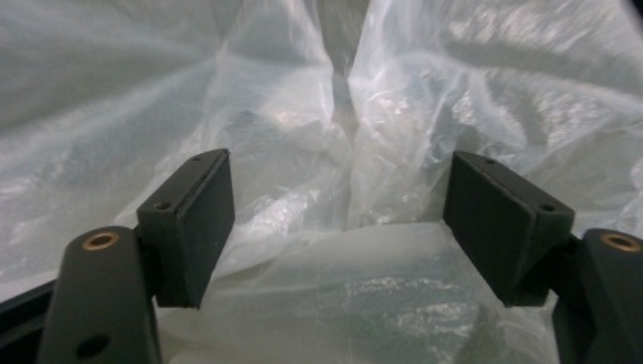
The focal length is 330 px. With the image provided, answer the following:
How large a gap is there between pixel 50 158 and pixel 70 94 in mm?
49

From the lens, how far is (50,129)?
0.23m

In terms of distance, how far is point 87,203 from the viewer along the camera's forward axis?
0.742 ft

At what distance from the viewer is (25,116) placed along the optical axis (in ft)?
0.76

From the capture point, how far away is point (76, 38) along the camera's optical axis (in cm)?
24.6

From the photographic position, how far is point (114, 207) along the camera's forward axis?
22.8 cm

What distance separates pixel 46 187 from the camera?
0.23 m

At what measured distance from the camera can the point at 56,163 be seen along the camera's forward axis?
0.23 metres

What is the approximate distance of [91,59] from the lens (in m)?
0.24

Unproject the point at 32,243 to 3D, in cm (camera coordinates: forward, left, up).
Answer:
(21.8, 19.3, -4.2)

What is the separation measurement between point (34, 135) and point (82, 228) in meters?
0.08

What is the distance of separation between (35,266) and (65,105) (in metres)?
0.11

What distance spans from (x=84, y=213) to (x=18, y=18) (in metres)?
0.16

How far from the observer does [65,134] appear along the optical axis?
0.23m

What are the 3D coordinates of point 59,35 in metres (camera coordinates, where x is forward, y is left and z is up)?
(0.245, 0.196, 0.110)

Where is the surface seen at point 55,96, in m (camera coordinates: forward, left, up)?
(0.238, 0.193, 0.062)
